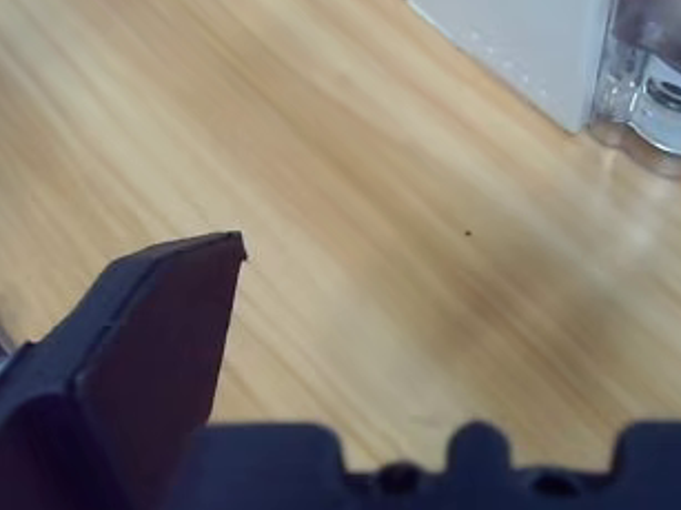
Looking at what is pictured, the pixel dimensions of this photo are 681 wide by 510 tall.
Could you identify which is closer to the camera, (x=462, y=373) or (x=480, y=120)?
(x=462, y=373)

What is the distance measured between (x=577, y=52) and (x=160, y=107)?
0.230m

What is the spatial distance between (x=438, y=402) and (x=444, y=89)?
0.534ft

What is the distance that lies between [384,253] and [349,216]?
2.8cm

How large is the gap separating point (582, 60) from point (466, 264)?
0.354 feet

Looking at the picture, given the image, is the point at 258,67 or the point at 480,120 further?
the point at 258,67

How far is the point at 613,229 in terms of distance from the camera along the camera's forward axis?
11.78 inches

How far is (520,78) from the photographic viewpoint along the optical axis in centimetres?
31.8

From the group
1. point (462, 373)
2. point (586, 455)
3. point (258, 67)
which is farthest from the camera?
point (258, 67)

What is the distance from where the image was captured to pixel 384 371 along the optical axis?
1.011 ft

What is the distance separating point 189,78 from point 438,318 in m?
0.195

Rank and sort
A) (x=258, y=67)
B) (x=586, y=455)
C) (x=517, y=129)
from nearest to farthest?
1. (x=586, y=455)
2. (x=517, y=129)
3. (x=258, y=67)

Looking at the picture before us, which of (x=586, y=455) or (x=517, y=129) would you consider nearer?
(x=586, y=455)

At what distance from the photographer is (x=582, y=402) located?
0.917ft

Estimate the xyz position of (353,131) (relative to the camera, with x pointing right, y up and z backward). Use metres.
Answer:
(0.007, 0.064, -0.351)

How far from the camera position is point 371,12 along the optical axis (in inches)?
14.65

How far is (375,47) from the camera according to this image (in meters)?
0.364

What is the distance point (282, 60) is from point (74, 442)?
0.320 m

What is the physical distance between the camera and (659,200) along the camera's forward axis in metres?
0.297

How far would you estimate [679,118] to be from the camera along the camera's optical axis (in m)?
0.260

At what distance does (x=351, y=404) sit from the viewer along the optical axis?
0.307 metres

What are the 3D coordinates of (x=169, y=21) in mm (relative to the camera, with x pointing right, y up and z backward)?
(-94, 133, -403)

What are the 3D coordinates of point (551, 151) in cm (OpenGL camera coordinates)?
(10.5, 5.2, -32.0)
